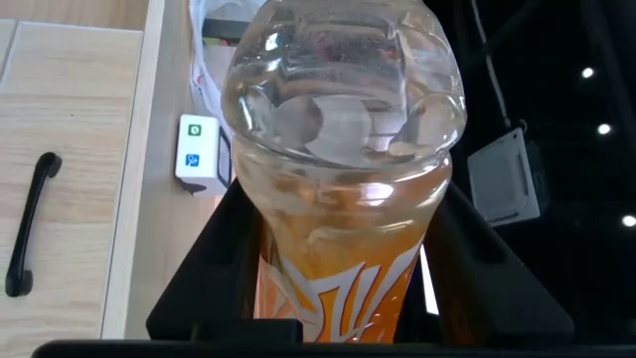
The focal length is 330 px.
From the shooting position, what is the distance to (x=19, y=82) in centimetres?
35.1

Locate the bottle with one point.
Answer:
[343,199]

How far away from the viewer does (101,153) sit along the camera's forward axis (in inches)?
13.38

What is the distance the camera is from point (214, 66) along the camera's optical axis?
689 millimetres

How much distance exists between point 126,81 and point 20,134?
116mm

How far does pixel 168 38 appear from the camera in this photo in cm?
42.5

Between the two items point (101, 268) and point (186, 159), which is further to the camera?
point (186, 159)

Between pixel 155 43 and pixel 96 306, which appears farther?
pixel 155 43

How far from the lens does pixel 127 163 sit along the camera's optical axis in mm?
341

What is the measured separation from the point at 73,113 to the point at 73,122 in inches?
0.43

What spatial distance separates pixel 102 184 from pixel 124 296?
115 mm

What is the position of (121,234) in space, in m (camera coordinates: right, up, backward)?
(-0.192, -0.053, -0.319)

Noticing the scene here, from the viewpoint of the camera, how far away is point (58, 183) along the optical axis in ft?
1.066

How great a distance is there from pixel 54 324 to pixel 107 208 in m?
0.109

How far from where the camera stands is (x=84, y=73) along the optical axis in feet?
1.194

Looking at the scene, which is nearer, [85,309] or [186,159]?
[85,309]

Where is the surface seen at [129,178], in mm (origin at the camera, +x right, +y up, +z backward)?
(-194, 2, -336)

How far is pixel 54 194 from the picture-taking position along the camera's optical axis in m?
0.321
